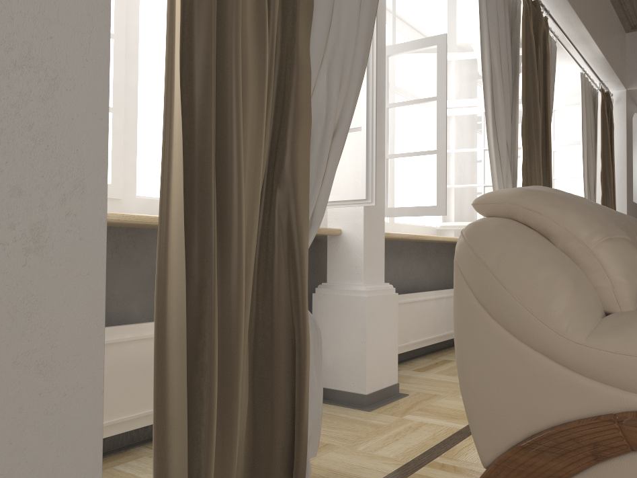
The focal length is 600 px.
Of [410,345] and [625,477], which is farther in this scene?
[410,345]

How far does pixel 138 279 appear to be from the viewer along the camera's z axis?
84.4 inches

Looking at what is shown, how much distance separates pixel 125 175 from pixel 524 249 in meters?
1.45

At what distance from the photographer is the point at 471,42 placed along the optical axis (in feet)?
14.8

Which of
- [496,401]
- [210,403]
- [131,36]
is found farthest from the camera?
[131,36]

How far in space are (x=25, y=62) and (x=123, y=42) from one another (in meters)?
1.44

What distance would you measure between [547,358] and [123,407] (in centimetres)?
132

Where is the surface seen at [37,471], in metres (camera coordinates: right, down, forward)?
(-0.42, 0.35, 0.90)

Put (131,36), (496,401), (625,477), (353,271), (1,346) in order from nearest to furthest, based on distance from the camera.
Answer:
(1,346) → (625,477) → (496,401) → (131,36) → (353,271)

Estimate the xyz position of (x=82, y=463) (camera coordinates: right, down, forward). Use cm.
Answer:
(-38, 36, 96)

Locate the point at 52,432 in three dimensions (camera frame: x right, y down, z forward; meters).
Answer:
(-0.41, 0.30, 0.92)

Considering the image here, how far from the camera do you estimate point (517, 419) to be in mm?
1549

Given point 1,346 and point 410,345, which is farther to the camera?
point 410,345

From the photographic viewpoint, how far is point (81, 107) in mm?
959

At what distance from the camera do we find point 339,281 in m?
2.80

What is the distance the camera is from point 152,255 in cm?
220

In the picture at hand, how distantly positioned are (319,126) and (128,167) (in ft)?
2.70

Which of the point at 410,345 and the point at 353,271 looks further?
the point at 410,345

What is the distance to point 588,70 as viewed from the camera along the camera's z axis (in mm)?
5207

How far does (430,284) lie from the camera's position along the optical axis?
4185mm

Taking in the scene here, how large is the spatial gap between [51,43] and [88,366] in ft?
1.68

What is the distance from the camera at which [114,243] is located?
206cm

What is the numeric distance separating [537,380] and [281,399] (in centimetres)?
66
